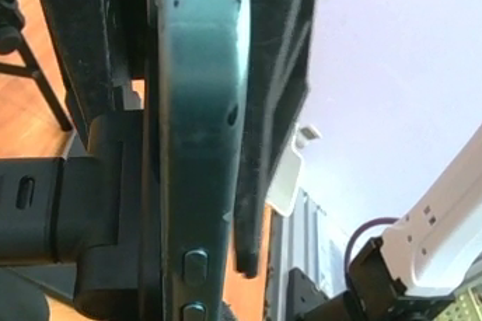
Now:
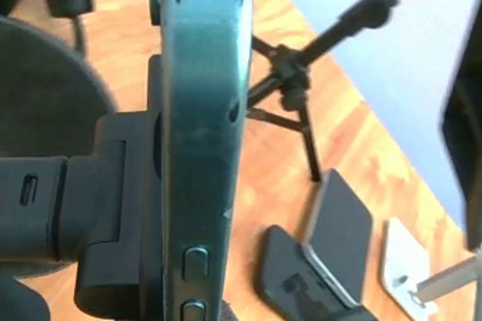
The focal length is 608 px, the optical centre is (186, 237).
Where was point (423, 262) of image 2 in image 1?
hidden
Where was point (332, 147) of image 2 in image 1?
hidden
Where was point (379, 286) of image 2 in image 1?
hidden
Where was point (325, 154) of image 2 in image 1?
hidden
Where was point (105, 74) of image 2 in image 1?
out of view
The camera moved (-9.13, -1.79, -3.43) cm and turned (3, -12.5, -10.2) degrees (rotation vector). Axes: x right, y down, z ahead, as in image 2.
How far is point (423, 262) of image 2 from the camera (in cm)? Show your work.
Match in image 1: hidden, so can't triangulate
Depth by eye ≈ 63.4 cm
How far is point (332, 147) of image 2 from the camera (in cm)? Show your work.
Match in image 1: hidden, so can't triangulate
Depth by eye ≈ 62.9 cm
